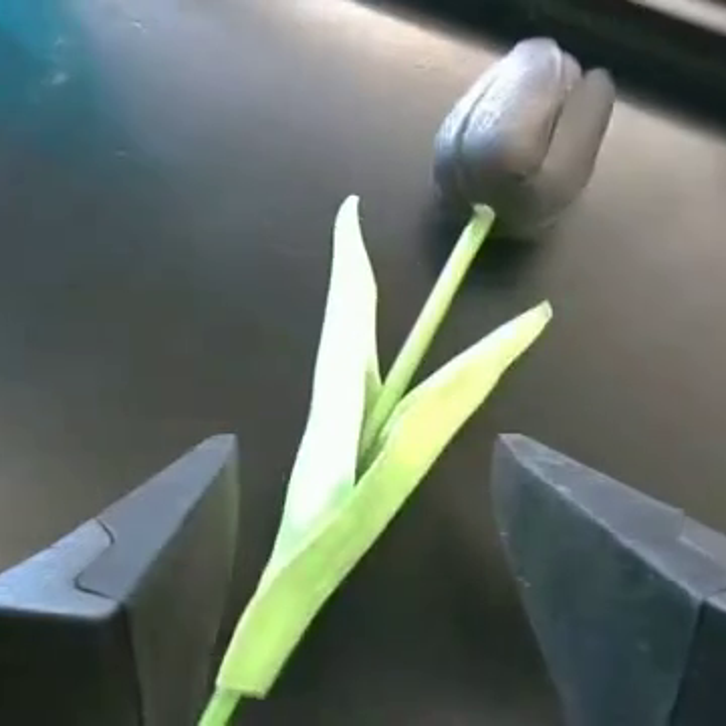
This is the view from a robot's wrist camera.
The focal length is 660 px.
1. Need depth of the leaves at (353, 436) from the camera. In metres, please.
0.135 metres.
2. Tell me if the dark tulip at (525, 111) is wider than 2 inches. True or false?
False.
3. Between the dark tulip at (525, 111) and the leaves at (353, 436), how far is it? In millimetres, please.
77 millimetres.
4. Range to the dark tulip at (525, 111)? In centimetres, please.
13.8 centimetres.
